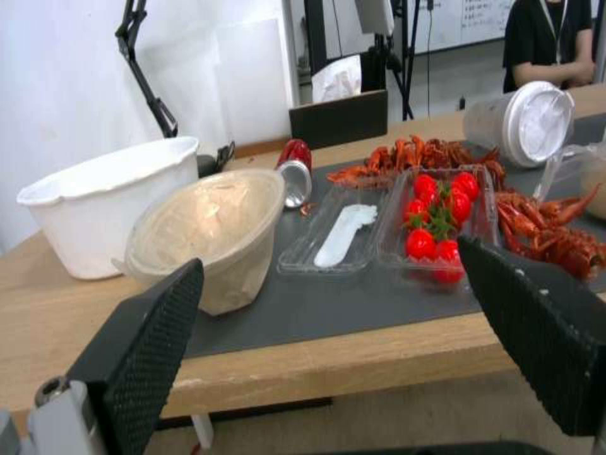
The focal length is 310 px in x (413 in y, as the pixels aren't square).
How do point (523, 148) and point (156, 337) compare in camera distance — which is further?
point (523, 148)

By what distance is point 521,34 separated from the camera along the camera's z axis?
170.3 centimetres

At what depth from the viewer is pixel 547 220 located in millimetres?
294

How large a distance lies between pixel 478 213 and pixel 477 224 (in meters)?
0.013

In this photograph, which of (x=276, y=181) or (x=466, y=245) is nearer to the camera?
(x=466, y=245)

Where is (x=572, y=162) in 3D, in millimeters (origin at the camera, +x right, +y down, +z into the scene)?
(273, -51, 306)

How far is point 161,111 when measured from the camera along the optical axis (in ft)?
2.273

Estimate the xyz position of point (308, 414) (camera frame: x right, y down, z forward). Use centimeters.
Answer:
(2.7, 51.3, 113.4)

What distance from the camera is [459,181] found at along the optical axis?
36.5 cm

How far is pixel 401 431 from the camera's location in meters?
1.024

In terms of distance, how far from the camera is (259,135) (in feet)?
2.663

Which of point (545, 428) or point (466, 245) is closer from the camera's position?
point (466, 245)

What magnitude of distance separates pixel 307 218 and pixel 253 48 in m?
0.461

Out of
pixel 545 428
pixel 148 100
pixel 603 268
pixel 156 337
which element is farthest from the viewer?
pixel 545 428

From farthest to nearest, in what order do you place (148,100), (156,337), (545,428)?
1. (545,428)
2. (148,100)
3. (156,337)

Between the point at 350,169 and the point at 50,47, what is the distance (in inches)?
31.88

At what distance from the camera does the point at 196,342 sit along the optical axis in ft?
0.919

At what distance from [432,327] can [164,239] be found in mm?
264

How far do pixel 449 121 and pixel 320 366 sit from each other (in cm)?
67.4

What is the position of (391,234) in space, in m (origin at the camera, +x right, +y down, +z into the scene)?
(0.094, 0.004, 0.320)

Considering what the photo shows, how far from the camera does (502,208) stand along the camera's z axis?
0.298 m

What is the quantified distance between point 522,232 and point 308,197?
0.877 ft

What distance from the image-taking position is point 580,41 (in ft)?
5.508
